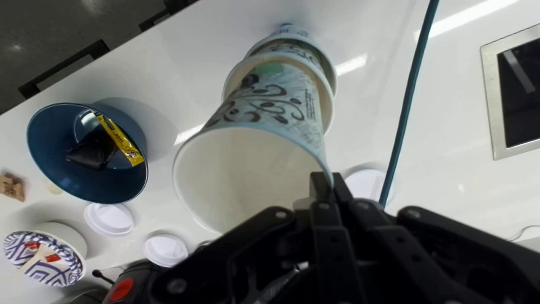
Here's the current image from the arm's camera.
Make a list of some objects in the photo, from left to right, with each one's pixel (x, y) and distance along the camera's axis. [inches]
brown paper piece: [8, 188]; 22.7 in
blue bowl: [56, 128]; 18.7 in
blue patterned bowl: [66, 272]; 24.8 in
black plastic object: [94, 151]; 18.4 in
white plastic lid: [113, 220]; 23.7 in
yellow wrapper: [133, 156]; 20.1 in
white plastic lid: [165, 250]; 25.2 in
white plastic lid: [364, 183]; 20.5 in

